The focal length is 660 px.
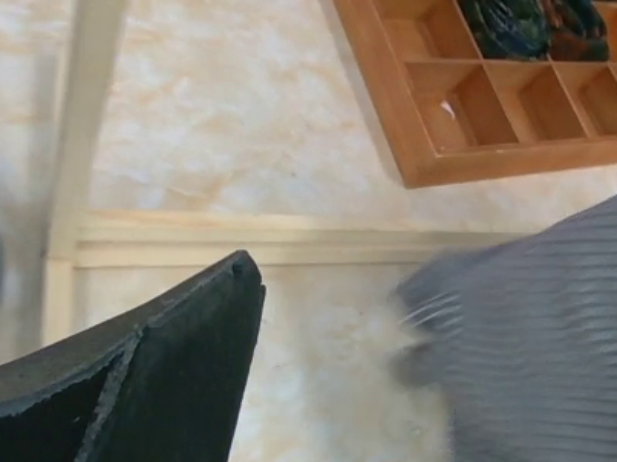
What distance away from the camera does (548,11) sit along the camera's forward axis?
56.8 centimetres

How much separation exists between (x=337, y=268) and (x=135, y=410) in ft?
1.19

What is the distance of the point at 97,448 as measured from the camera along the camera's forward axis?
0.09m

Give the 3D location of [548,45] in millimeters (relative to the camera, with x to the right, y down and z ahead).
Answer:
(216, -168, 560)

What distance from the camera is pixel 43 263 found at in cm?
40.1

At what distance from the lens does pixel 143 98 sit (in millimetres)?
470

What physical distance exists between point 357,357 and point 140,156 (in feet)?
0.62

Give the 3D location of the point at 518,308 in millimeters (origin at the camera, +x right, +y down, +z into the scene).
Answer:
(103, 39, 316)

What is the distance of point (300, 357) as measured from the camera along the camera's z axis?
16.67 inches

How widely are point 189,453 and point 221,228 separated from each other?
0.28 meters

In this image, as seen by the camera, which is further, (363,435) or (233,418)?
(363,435)

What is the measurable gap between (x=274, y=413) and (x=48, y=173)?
0.19 meters

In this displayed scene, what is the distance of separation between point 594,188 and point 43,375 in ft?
1.91

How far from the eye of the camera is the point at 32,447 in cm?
7.8

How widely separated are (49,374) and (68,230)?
27.8 cm

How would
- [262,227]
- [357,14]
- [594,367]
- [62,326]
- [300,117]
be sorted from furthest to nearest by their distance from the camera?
[357,14] > [300,117] > [262,227] > [62,326] > [594,367]

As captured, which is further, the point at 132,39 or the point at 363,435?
the point at 132,39

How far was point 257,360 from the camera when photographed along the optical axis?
41.4 centimetres

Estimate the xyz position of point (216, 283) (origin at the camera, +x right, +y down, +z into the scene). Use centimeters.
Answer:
(-1.6, 0.9, 12.8)

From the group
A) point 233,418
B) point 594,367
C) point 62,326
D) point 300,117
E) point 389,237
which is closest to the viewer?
point 233,418

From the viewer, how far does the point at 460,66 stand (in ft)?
1.75

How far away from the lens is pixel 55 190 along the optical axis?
0.31 metres

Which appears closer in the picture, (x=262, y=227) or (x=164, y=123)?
(x=262, y=227)
